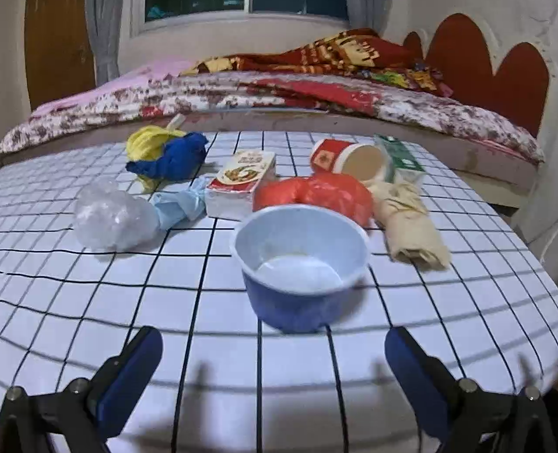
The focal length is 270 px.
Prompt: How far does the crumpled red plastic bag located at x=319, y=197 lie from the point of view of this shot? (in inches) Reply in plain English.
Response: The estimated depth of the crumpled red plastic bag located at x=319, y=197 from the camera is 8.5in.

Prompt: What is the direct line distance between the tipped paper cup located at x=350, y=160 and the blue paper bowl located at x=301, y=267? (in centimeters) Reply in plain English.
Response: The distance separating the tipped paper cup located at x=350, y=160 and the blue paper bowl located at x=301, y=267 is roughly 13.1cm.

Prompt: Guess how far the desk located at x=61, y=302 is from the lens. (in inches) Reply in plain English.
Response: The z-distance from the camera to the desk located at x=61, y=302 is 6.3in.

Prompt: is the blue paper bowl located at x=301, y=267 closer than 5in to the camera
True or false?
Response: false

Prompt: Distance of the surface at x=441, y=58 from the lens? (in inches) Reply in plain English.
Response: The distance from the camera to the surface at x=441, y=58 is 44.8in.

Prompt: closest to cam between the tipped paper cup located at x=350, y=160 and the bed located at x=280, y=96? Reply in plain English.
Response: Of the bed located at x=280, y=96 and the tipped paper cup located at x=350, y=160, the one nearer the lens is the tipped paper cup.

